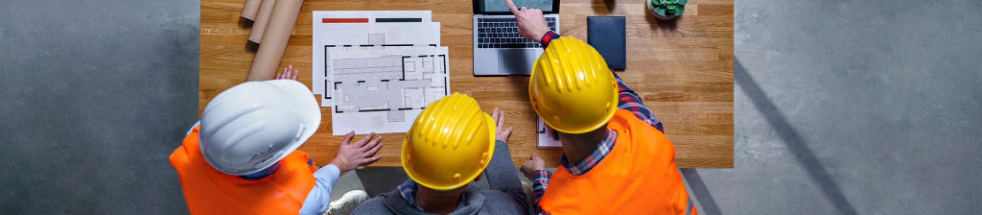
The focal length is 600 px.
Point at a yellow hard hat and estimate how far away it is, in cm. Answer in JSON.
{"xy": [449, 143], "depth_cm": 140.8}
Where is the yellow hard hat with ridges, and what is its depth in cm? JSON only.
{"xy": [573, 86], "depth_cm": 146.5}
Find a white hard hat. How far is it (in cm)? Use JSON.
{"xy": [257, 125], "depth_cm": 139.0}
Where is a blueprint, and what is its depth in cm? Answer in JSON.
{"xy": [364, 36], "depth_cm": 193.0}
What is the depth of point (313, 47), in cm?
193.2
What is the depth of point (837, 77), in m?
2.62
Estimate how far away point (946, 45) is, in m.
2.67
